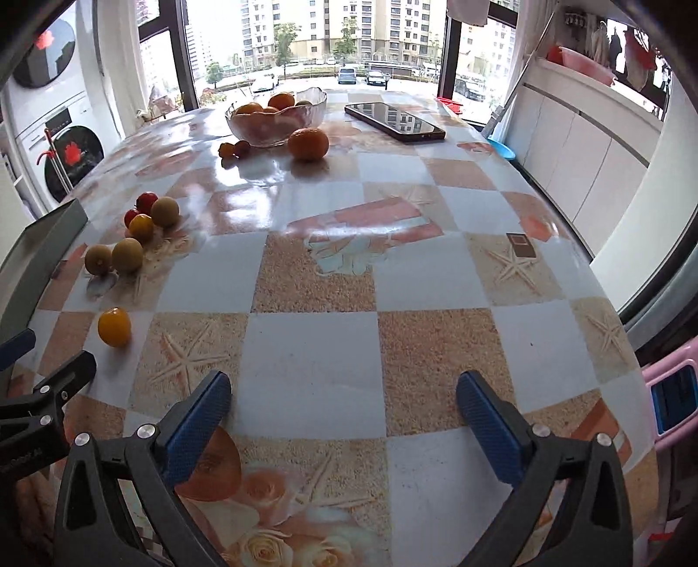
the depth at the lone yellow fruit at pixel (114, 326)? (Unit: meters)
0.112 m
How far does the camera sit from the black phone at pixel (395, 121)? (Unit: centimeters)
29.7 cm
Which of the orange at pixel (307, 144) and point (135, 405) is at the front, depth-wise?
point (135, 405)
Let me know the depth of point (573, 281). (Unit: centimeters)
14.4 cm
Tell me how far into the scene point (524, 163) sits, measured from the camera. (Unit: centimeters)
128.9 cm
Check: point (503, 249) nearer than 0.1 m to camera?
no
